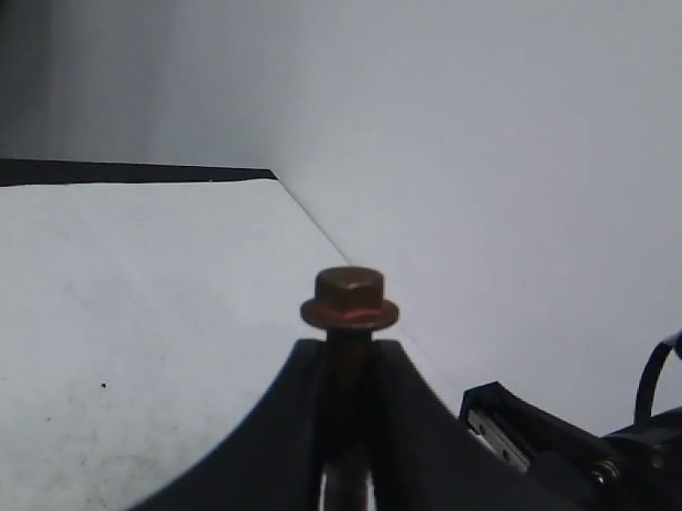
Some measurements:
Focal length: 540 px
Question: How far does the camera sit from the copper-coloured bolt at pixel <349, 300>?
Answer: 10.5 cm

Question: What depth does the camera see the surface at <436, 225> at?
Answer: 75.5 cm

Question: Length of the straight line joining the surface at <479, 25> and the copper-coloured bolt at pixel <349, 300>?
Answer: 66.1 cm

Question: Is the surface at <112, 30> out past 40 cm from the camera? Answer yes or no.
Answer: yes

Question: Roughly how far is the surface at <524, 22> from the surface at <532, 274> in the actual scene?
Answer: 30.8 cm

